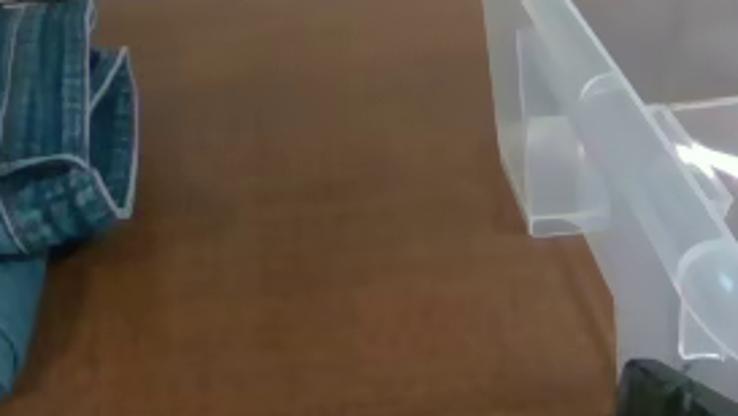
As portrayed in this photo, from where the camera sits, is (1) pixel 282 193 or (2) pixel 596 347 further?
(1) pixel 282 193

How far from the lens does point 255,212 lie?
396mm

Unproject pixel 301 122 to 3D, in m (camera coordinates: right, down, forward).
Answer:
(-0.036, -0.044, 0.452)

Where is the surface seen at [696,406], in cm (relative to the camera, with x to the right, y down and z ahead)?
(2.9, 1.8, 9.1)

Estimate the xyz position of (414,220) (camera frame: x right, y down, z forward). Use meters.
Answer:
(0.017, 0.004, 0.387)

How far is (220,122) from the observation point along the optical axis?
1.500ft

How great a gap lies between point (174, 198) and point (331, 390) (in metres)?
0.137

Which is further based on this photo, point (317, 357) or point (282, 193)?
point (282, 193)

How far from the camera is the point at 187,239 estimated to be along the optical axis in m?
0.384

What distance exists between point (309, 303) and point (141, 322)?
6.7 centimetres

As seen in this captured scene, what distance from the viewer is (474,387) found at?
1.038 feet

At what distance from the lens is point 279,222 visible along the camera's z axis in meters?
0.390

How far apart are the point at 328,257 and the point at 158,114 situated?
15.3cm

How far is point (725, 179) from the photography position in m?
0.390

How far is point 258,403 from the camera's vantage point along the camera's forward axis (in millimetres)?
313

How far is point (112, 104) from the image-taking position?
379 millimetres

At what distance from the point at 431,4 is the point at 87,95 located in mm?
259

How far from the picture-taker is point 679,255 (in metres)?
0.158

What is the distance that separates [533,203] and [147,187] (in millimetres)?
177

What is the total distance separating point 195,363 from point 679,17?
247mm
